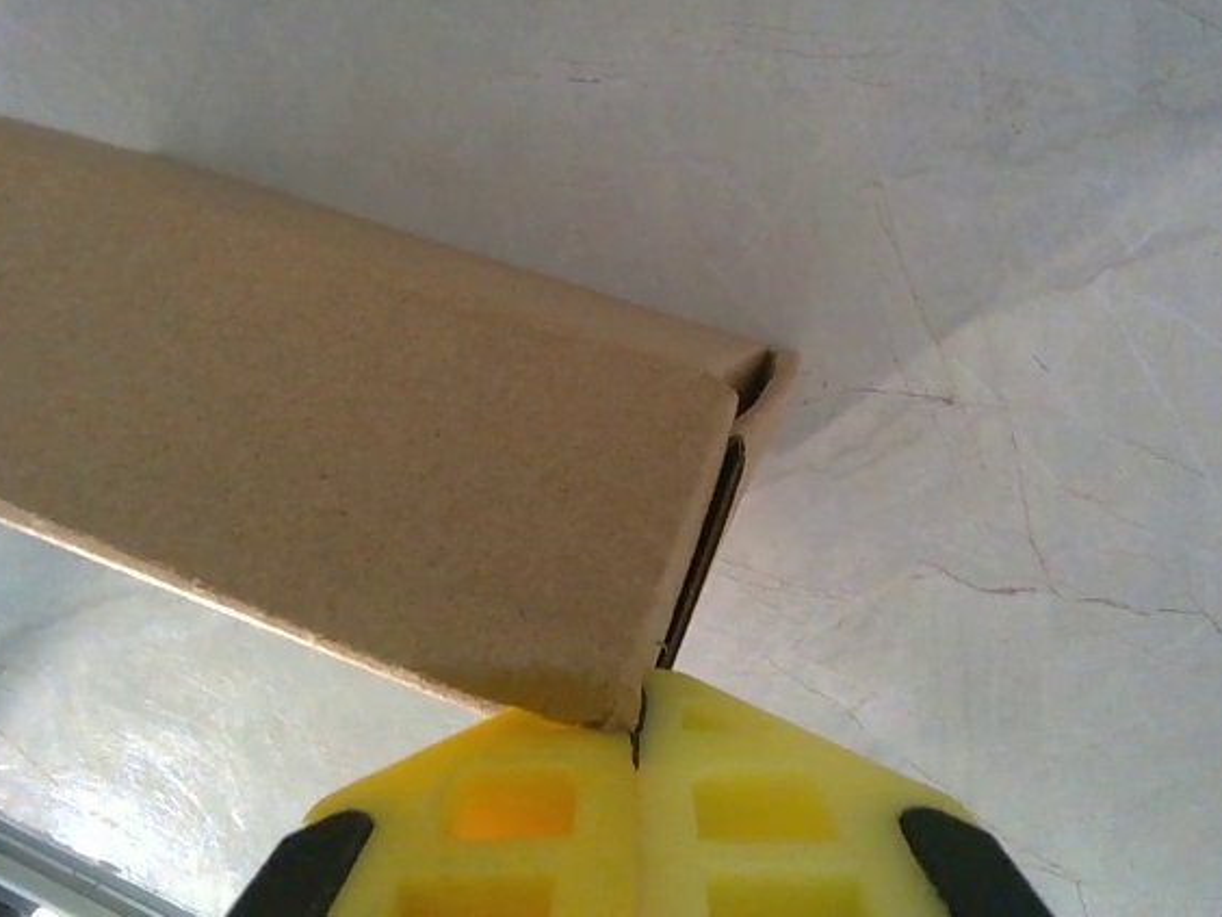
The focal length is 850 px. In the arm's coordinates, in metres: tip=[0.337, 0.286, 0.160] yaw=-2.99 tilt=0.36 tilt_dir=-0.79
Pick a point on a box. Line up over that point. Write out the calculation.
Box: at (440, 462)
Spot straight below the gripper: (745, 447)
Error right in the picture ≈ -0.021 m
Error up in the picture ≈ 0.028 m
Picture right, in the arm's axes = (cos(yaw), sin(yaw)) = (cos(-2.99), sin(-2.99)) = (-0.989, -0.151)
Picture up, in the arm's axes = (-sin(yaw), cos(yaw)) = (0.151, -0.989)
Move = error right × picture right + error up × picture up = -0.021 × (-0.989, -0.151) + 0.028 × (0.151, -0.989) = (0.025, -0.025) m
New position = tip + move = (0.337, 0.286) + (0.025, -0.025) = (0.362, 0.261) m
Length of the move = √(0.025² + (-0.025)²) = 0.035 m
Lined up before moving (within 0.02 m)? 0.035 ≥ 0.02, so no
